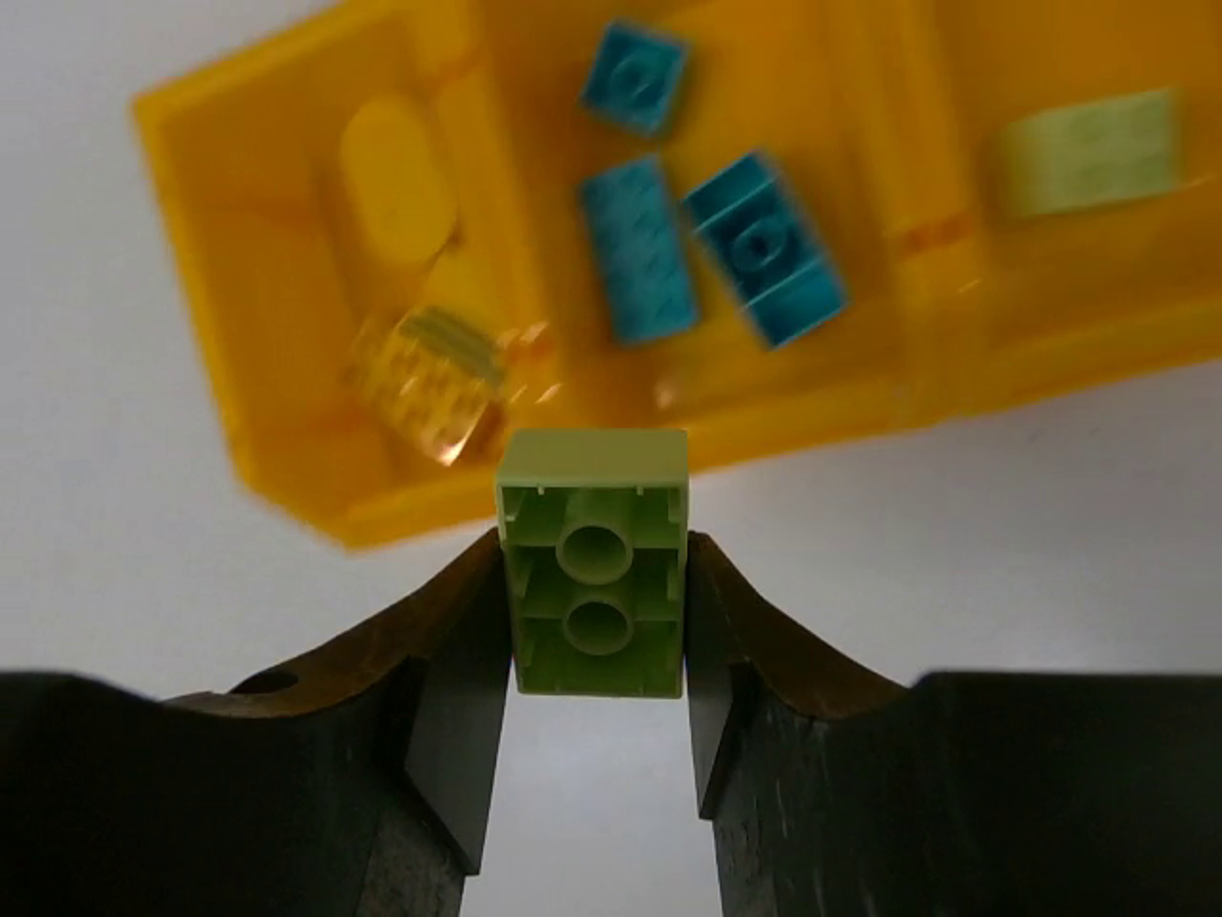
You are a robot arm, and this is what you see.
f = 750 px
> the blue brick seen at (760, 239), width
I need it in inches. Tell me briefly.
About 1.2 in, judging by the image.
> the small teal plastic brick seen at (631, 211), width
I need it in inches. Tell me briefly.
About 1.2 in, judging by the image.
> Let me know the depth of the light green brick seen at (592, 501). I need it in inches. Tell me briefly.
Looks like 5.1 in.
> Give the true size of the blue brick seen at (760, 239) along its longest axis. I need it in inches. Tell me briefly.
Around 2.4 in, longest side.
> How far apart are the small teal plastic brick seen at (631, 211) and the bright-yellow tray seen at (881, 100) in real space, point to point (inches)? Tell me briefly.
roughly 3.9 in
> Work out which of the blue brick seen at (760, 239) and the bright-yellow tray seen at (881, 100) is closer to the camera. Tell me briefly.
Going with the bright-yellow tray.
> Actual length of the small teal plastic brick seen at (631, 211), please. I need it in inches. Answer in a sentence.
It measures roughly 2.5 in.
